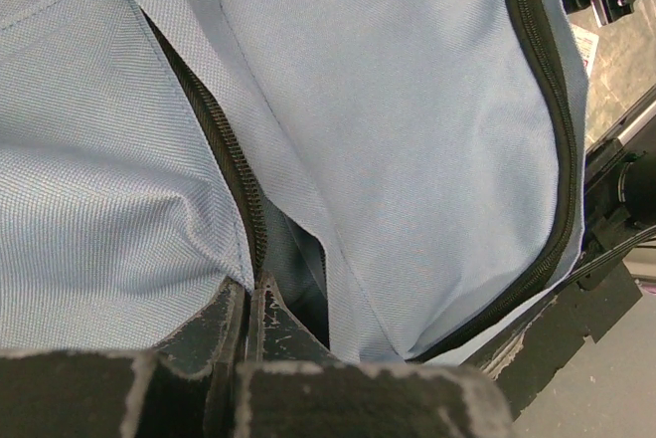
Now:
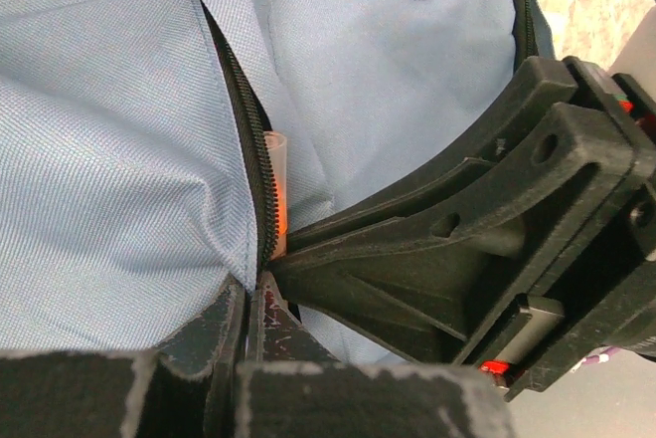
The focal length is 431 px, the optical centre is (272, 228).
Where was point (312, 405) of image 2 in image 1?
on the gripper
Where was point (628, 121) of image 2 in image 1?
moved
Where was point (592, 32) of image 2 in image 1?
out of view
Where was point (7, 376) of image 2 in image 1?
on the gripper
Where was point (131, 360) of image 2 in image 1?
on the gripper
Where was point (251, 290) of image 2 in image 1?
on the gripper
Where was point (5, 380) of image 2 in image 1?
on the gripper
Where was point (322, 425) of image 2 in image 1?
on the gripper
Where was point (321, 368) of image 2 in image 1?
on the gripper
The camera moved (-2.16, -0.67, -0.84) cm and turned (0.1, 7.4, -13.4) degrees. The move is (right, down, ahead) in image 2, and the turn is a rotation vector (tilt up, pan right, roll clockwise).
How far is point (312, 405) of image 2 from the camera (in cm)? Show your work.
Match in image 1: it moves with the camera, so can't triangulate
Estimated depth ≈ 3.2 cm
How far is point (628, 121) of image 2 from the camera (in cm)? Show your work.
Match in image 1: it moved, so can't triangulate
Estimated depth ≈ 10.1 cm
